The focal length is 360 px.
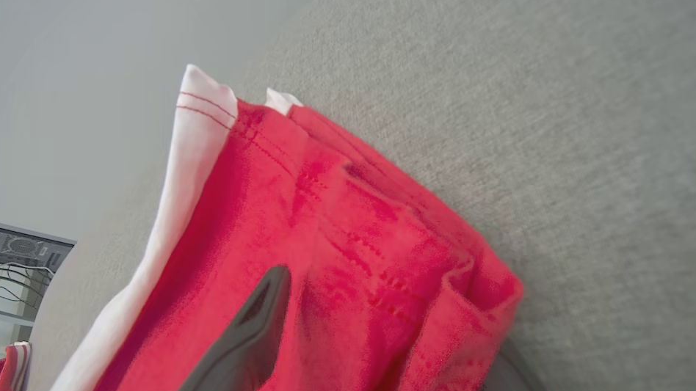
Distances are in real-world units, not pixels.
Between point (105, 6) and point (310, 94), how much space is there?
0.468m

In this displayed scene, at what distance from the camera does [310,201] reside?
123 millimetres

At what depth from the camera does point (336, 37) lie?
0.170 meters

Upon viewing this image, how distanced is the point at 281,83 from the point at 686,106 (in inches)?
6.27

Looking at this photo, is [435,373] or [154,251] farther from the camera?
[154,251]

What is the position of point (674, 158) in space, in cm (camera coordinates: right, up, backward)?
(6.2, 0.7, -6.7)

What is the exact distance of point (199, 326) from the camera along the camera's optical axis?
5.72 inches

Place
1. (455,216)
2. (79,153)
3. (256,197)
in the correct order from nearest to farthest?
(455,216), (256,197), (79,153)

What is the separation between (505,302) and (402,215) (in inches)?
1.20

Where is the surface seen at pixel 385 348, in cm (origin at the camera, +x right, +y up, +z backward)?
(0.9, -3.6, -8.4)

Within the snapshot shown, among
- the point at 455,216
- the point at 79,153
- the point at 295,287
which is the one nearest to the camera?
the point at 455,216

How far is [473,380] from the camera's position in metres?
0.069

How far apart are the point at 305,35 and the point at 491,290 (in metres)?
0.165

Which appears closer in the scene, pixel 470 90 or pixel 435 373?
pixel 435 373

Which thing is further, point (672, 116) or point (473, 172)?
point (473, 172)

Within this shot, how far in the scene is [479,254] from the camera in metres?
0.080

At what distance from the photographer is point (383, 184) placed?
0.346 feet

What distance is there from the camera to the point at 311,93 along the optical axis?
16.2 cm

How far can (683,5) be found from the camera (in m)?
0.076

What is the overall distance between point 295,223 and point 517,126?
0.075 metres

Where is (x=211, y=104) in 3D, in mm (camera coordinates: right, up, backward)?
(-54, 36, -147)

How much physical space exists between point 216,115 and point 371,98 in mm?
64

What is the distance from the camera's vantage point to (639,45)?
0.260 ft
